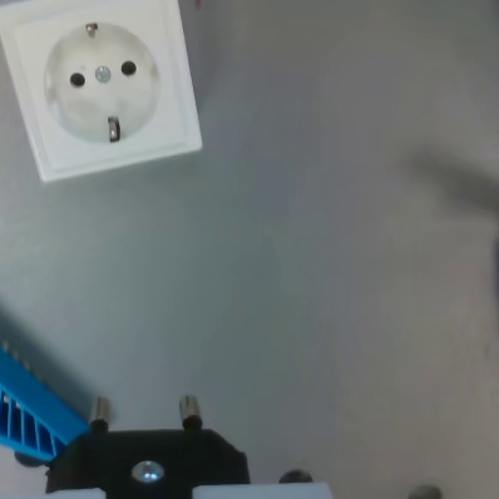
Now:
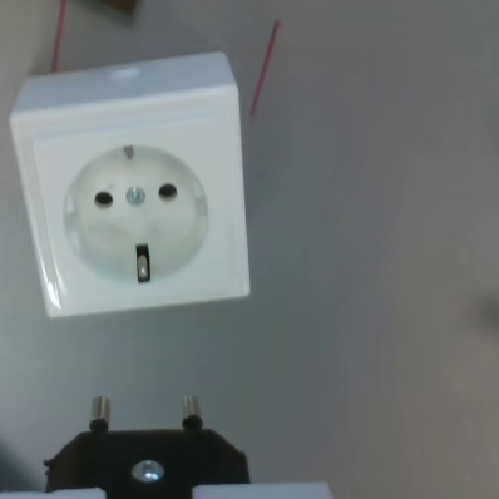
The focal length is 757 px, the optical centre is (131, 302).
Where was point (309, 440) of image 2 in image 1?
[278, 295]
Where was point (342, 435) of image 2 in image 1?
[306, 288]
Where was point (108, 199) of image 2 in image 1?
[81, 80]
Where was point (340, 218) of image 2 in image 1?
[282, 92]
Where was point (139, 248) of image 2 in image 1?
[110, 119]
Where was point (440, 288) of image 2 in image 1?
[374, 147]
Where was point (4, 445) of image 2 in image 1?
[21, 321]
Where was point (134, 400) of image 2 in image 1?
[126, 271]
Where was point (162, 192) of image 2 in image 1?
[124, 70]
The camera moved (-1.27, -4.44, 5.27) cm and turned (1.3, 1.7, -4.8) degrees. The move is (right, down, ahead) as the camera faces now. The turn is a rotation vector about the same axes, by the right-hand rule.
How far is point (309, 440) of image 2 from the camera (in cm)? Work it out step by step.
Match in image 1: (278, 295)
Lens distortion: small
Without the rotation = (278, 295) rotated by (-1.3, -1.7, 4.8) degrees = (254, 323)
Parallax in y = 323 - 440 = -117 px
Pixels from centre = 323 - 302 = 21 px
Depth = (focal length * move down - pixels from centre * move ahead) / parallax = (757 * (-4.44) - 21 * 5.27) / (-117) = (-3361.08 - 110.67) / (-117) = -3471.75 / (-117) = 29.7 cm
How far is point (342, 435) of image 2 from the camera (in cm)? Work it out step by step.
Match in image 1: (306, 288)
Lens distortion: small
Without the rotation = (306, 288) rotated by (-1.3, -1.7, 4.8) degrees = (282, 319)
Parallax in y = 319 - 435 = -116 px
Pixels from centre = 319 - 302 = 17 px
Depth = (focal length * move down - pixels from centre * move ahead) / parallax = (757 * (-4.44) - 17 * 5.27) / (-116) = (-3361.08 - 89.59) / (-116) = -3450.67 / (-116) = 29.7 cm
